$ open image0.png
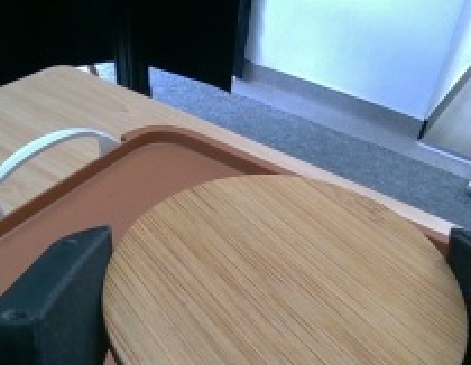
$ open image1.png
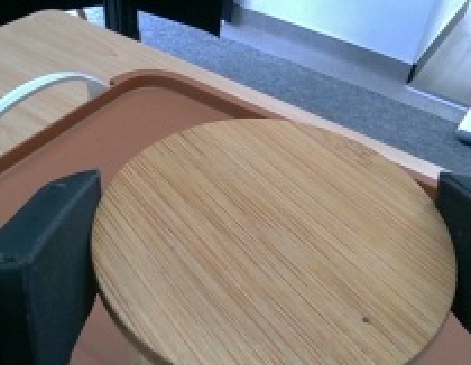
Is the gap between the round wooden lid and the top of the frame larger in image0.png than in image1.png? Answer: Yes
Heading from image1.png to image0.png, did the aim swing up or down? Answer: Up
